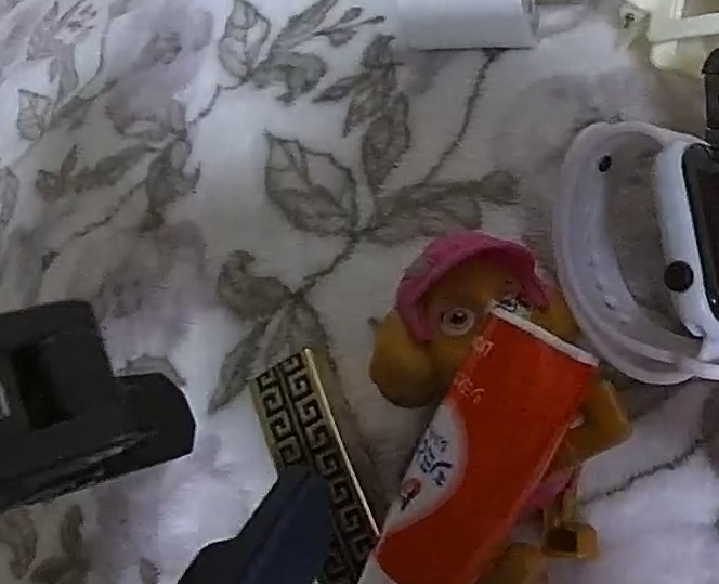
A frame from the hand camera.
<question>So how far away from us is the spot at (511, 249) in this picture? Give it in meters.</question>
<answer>0.137m.</answer>
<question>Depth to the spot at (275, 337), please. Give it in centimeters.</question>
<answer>Estimated at 19.4cm.</answer>
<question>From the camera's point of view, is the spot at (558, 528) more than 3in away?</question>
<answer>Yes</answer>
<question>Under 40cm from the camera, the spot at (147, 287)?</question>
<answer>Yes</answer>
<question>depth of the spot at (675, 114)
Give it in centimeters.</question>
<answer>Somewhere near 16.8cm.</answer>
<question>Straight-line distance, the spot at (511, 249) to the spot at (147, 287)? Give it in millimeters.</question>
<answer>roughly 139mm</answer>
